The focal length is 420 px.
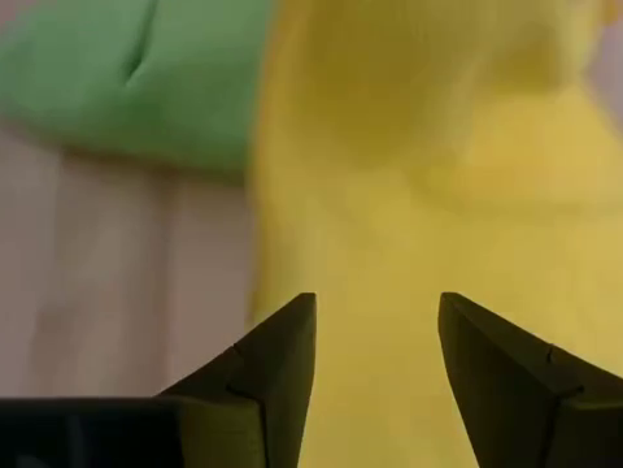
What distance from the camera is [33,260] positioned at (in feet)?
0.60

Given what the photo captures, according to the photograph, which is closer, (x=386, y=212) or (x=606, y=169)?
(x=386, y=212)

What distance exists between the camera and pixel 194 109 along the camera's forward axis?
182mm

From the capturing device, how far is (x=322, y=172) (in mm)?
204

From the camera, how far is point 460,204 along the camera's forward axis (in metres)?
0.22

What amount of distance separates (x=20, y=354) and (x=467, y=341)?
170 mm

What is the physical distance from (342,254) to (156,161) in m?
0.10

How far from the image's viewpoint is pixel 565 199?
229 millimetres

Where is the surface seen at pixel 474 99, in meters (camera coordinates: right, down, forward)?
(0.088, -0.072, 0.221)

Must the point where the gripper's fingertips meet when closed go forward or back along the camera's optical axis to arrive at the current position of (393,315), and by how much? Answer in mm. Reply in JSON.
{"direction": "forward", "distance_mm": 87}

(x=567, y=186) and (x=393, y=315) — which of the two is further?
(x=567, y=186)

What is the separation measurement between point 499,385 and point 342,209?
0.14 meters

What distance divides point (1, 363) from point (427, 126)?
207mm

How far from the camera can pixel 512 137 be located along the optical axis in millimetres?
238

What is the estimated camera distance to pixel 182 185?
0.678 ft

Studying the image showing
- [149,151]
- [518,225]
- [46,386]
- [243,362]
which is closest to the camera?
[243,362]

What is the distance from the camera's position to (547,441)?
0.195 ft

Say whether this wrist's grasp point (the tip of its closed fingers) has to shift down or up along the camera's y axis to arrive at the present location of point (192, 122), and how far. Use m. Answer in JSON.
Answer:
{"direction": "up", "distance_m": 0.066}

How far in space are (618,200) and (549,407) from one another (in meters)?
0.23

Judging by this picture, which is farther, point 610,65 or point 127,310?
point 610,65

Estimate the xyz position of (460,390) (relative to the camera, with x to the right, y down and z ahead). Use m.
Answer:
(0.033, 0.035, 0.091)

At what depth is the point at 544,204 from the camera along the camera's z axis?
22.6 centimetres

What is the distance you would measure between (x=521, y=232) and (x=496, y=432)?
0.17m

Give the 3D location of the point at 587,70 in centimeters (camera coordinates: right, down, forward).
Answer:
(19.2, -11.4, 27.8)

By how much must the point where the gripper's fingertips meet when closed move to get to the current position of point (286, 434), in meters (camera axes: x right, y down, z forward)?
(-0.023, 0.016, -0.035)

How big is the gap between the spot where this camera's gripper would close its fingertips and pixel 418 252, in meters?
0.11

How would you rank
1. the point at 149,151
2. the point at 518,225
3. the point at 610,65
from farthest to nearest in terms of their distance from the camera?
the point at 610,65, the point at 518,225, the point at 149,151
